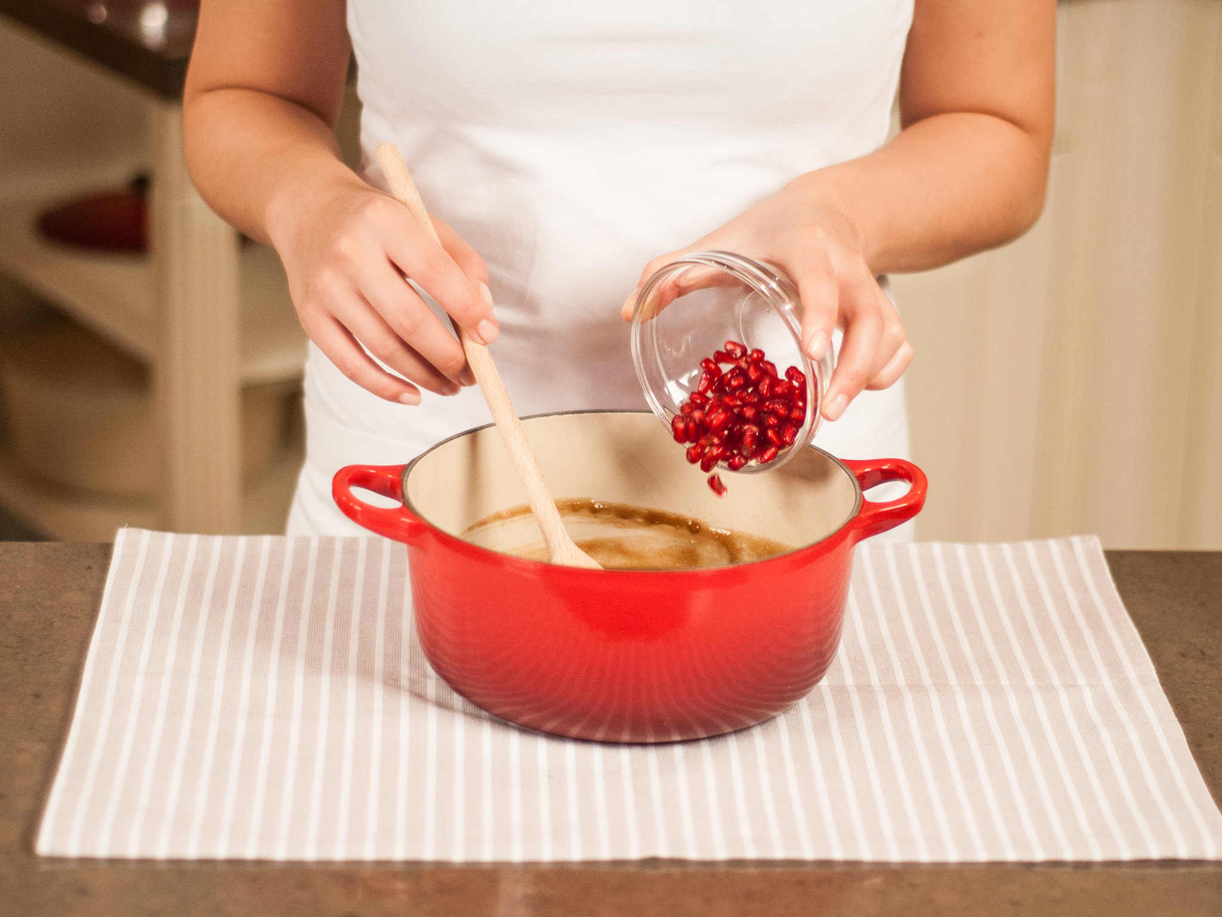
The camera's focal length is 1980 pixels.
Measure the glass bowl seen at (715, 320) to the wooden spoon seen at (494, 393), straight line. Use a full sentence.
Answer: The 3D distance between the glass bowl seen at (715, 320) and the wooden spoon seen at (494, 393) comes to 13.6 cm.
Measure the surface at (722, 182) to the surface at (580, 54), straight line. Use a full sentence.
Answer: The segment joining the surface at (722, 182) and the surface at (580, 54) has a length of 9.9 cm.
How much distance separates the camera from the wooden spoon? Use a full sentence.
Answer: From the viewpoint of this photo, the wooden spoon is 83.7 cm away.
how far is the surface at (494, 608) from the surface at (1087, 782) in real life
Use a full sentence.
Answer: distance from the surface at (1087, 782) to the surface at (494, 608) is roughly 24.3 cm
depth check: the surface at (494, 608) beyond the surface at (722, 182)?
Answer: no
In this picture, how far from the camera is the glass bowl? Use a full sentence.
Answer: From where the picture was taken, the glass bowl is about 92.3 cm away.
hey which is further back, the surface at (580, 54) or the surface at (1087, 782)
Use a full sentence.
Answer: Comparing how far the surface at (580, 54) and the surface at (1087, 782) are from the camera, the farther is the surface at (580, 54).
